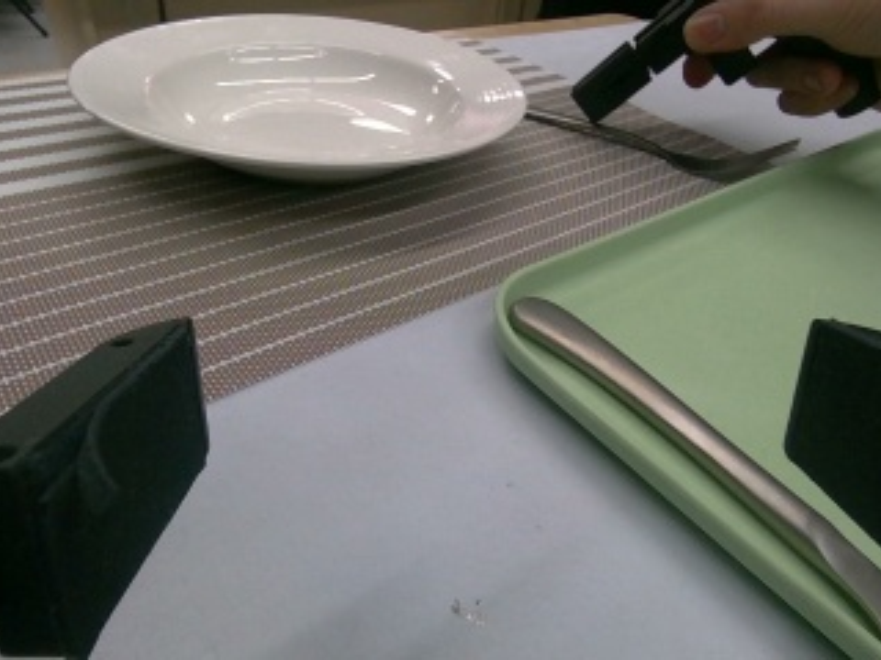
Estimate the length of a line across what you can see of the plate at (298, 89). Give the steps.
Physical span ≈ 19.9 cm
Opposite edges: (75, 97), (524, 97)
Apparent span = 524 - 75 = 449 px
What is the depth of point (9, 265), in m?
0.210
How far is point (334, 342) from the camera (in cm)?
19.7
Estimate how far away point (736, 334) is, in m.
0.217
